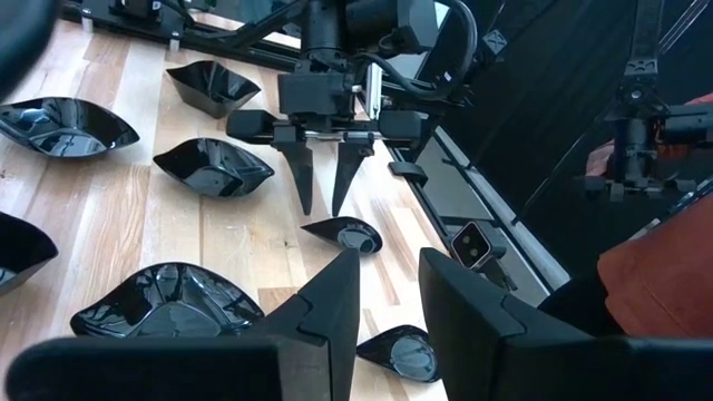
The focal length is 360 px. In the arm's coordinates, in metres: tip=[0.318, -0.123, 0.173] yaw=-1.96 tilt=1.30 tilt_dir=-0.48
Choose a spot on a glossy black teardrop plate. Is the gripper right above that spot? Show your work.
Glossy black teardrop plate: at (216, 167)
Where the gripper would land: below the picture
Offset right in the picture ~ -0.111 m
Offset up in the picture ~ 0.228 m
Picture right, in the arm's axes = (cos(yaw), sin(yaw)) = (cos(-1.96), sin(-1.96)) = (-0.379, -0.925)
Picture up, in the arm's axes = (-sin(yaw), cos(yaw)) = (0.925, -0.379)
Move = offset right * picture right + offset up * picture up = -0.111 * (-0.379, -0.925) + 0.228 * (0.925, -0.379) = (0.253, 0.016) m
Target = tip + move = (0.318, -0.123) + (0.253, 0.016) = (0.571, -0.107) m
Distance to move = sqrt(0.253**2 + 0.016**2) = 0.254 m
Lined up (within 0.02 m)? 0.254 >= 0.02, so no
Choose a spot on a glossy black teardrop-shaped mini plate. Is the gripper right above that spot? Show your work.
Glossy black teardrop-shaped mini plate: at (62, 127)
Where the gripper would land: below the picture
Offset right in the picture ~ -0.251 m
Offset up in the picture ~ 0.229 m
Picture right, in the arm's axes = (cos(yaw), sin(yaw)) = (cos(-1.96), sin(-1.96)) = (-0.379, -0.925)
Picture up, in the arm's axes = (-sin(yaw), cos(yaw)) = (0.925, -0.379)
Move = offset right * picture right + offset up * picture up = -0.251 * (-0.379, -0.925) + 0.229 * (0.925, -0.379) = (0.307, 0.145) m
Target = tip + move = (0.318, -0.123) + (0.307, 0.145) = (0.625, 0.022) m
Distance to move = sqrt(0.307**2 + 0.145**2) = 0.340 m
Lined up (within 0.02 m)? 0.340 >= 0.02, so no
